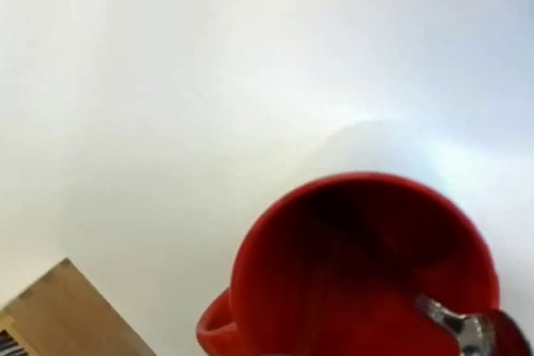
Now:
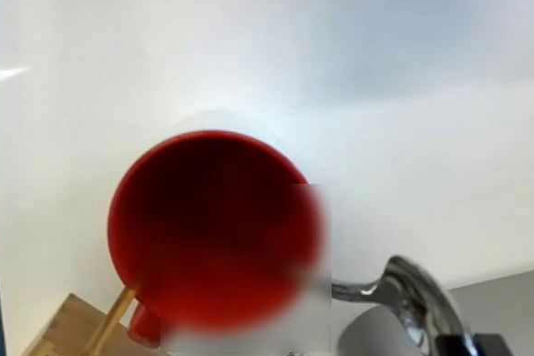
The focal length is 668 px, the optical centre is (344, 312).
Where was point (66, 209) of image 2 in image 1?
[82, 169]
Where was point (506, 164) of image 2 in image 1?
out of view
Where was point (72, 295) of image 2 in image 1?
[67, 261]
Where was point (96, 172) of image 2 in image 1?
[124, 137]
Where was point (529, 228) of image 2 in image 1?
out of view
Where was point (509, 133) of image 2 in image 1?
out of view
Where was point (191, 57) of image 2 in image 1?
[264, 38]
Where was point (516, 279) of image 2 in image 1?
out of view
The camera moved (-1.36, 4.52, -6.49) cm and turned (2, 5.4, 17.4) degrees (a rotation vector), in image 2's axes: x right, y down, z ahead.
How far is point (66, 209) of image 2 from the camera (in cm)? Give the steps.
In image 1: (82, 169)
Lens distortion: small
With the camera's turn undone = (82, 169) rotated by (-2, -5.4, -17.4) degrees = (-20, 285)
Disparity in x = -20 − 66 = -86 px
Pixels from centre = -20 − 344 = -364 px
Depth = (focal length × move right − pixels from centre × move ahead) ÷ disparity = (668 × (-1.36) − (-364) × (-6.49)) ÷ (-86) = (-908.48 − 2362.36) ÷ (-86) = -3270.84 ÷ (-86) = 38.0 cm
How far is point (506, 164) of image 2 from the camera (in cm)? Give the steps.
In image 1: out of view, so can't triangulate
Depth ≈ 40.5 cm
